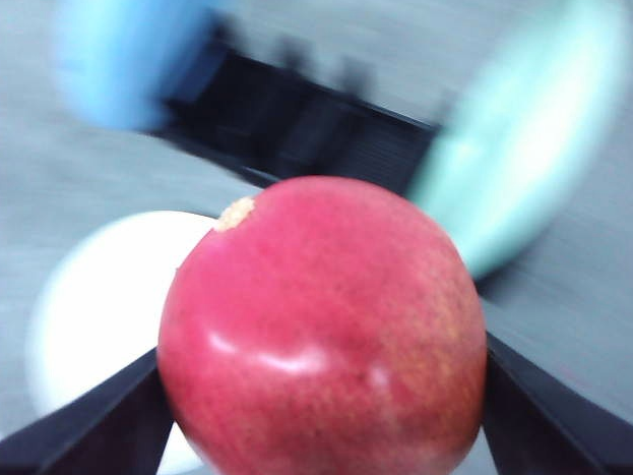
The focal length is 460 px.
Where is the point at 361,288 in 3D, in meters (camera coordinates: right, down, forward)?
(0.008, 0.009, 0.080)

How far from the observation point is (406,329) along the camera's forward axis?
79 millimetres

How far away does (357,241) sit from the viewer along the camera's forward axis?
0.085m

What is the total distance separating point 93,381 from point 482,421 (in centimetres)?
36.1

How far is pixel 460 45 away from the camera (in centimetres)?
44.3

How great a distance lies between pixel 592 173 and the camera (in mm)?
374

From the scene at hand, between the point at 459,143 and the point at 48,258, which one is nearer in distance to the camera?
the point at 459,143

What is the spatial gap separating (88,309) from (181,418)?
0.352 metres

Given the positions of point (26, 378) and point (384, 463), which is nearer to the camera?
point (384, 463)

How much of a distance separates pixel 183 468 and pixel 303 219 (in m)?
0.310

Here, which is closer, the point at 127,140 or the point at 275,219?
the point at 275,219

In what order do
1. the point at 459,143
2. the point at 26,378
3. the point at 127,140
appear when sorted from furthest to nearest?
the point at 127,140, the point at 26,378, the point at 459,143

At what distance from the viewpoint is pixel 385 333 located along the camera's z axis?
0.254 ft

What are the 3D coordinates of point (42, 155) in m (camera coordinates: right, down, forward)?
(-0.286, -0.086, 0.487)

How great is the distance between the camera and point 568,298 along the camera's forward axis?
342 mm

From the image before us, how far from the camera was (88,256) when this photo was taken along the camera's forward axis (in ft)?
1.416

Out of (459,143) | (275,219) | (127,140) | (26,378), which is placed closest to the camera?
(275,219)

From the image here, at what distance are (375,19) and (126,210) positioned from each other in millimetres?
313

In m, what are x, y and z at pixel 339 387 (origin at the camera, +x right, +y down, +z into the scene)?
(0.004, 0.024, 0.074)

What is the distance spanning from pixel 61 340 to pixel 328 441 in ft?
1.237

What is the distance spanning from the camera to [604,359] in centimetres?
32.3

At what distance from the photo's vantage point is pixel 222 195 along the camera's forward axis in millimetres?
431

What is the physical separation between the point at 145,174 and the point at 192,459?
26.4cm
